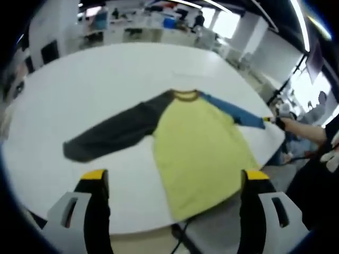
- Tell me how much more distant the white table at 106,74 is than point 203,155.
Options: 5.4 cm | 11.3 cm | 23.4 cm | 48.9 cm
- 11.3 cm
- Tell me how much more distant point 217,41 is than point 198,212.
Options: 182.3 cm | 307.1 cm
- 182.3 cm
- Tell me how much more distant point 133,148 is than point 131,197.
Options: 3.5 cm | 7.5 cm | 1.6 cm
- 7.5 cm
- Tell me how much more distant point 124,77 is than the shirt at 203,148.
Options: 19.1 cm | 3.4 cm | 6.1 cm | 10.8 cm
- 10.8 cm
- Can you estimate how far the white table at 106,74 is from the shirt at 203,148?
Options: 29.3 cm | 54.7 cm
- 54.7 cm
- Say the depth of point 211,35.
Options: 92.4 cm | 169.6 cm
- 169.6 cm
